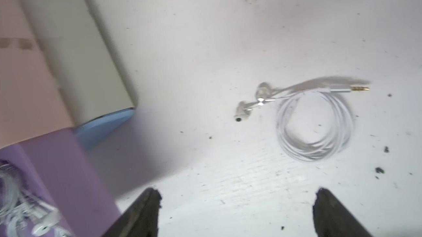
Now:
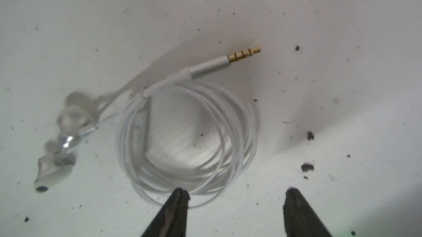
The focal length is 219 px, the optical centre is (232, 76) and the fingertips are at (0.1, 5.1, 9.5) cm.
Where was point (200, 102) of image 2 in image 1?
[326, 107]
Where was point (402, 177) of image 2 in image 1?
out of view
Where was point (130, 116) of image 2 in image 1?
[290, 101]
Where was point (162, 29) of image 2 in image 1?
[320, 66]
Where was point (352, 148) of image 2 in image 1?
[414, 169]
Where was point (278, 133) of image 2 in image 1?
[366, 140]
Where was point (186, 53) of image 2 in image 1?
[327, 80]
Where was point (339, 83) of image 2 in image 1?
[411, 123]
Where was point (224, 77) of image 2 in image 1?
[344, 97]
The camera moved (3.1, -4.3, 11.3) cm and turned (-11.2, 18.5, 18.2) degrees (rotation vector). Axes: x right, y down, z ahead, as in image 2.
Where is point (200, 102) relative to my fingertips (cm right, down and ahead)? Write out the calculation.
In image 1: (326, 107)
Lens distortion: small
With the camera's turn undone = (326, 107) rotated by (11.2, -18.5, -18.2) degrees = (249, 46)
Disparity in y = 46 - 102 = -56 px
Pixels from centre = 46 - 76 = -30 px
Depth = (focal length * move down - pixels from centre * move ahead) / disparity = (219 * (-4.3) - (-30) * 11.3) / (-56) = (-941.7 - (-339)) / (-56) = -602.7 / (-56) = 10.8 cm
Right of the camera = (x - centre x) * depth / focal length = (200 - 232) * 10.8 / 219 = -1.6 cm
Down from the camera = (y - centre y) * depth / focal length = (102 - 76) * 10.8 / 219 = 1.3 cm
Offset = (right, down, depth) - fingertips = (-1.6, 1.3, 10.8) - (0.1, 5.1, 9.5) = (-1.7, -3.8, 1.3) cm
Is that point where the fingertips would close? no
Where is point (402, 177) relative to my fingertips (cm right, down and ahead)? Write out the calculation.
In image 1: out of view, so can't triangulate
Depth: about 12.0 cm
Right of the camera: about 9.3 cm
Down from the camera: about 5.2 cm
Offset = (right, down, depth) - fingertips = (9.3, 5.2, 12.0) - (0.1, 5.1, 9.5) = (9.2, 0.1, 2.5) cm
Is that point where the fingertips would close? no
